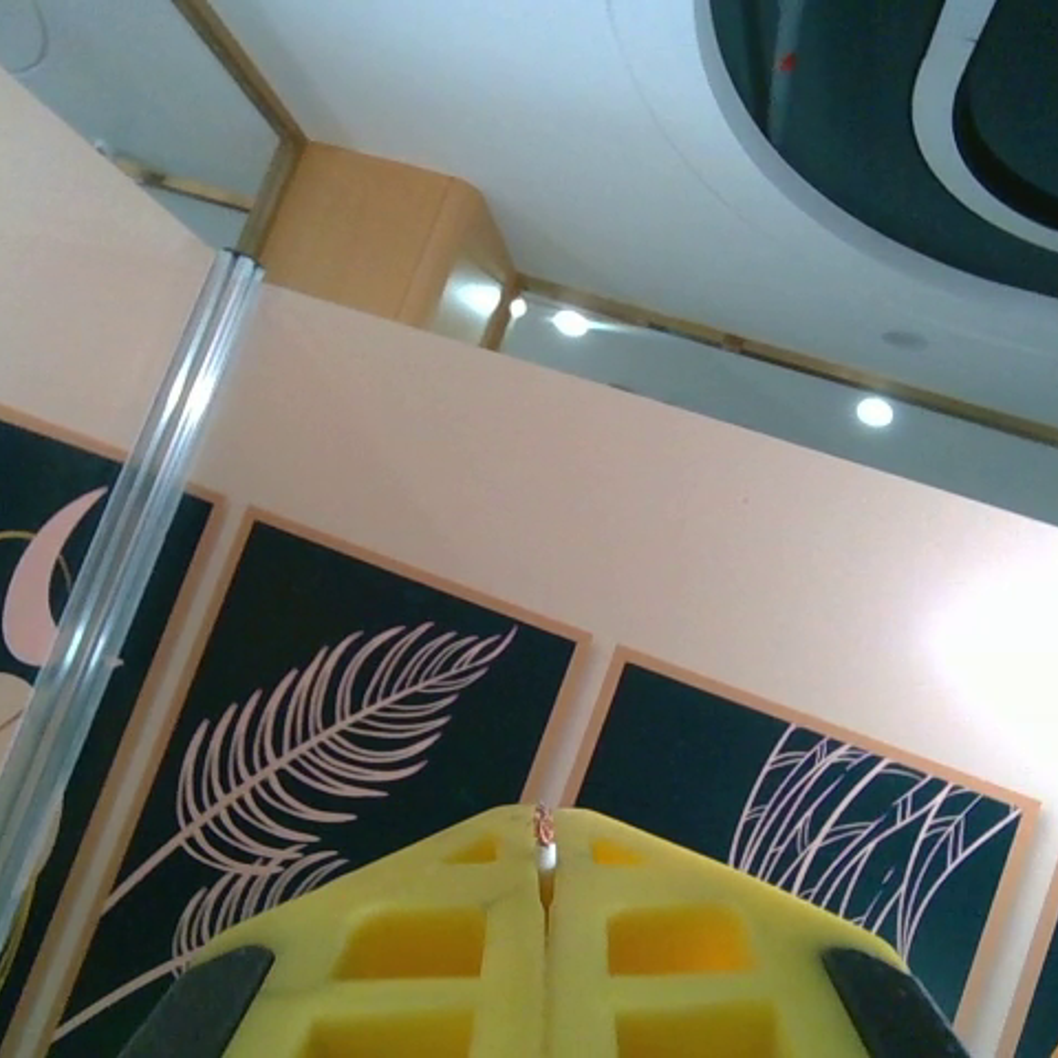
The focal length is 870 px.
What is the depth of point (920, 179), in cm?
221.3
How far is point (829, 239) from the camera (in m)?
2.513
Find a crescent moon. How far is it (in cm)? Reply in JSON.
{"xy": [29, 627], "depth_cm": 72.6}
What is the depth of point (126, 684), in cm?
78.0
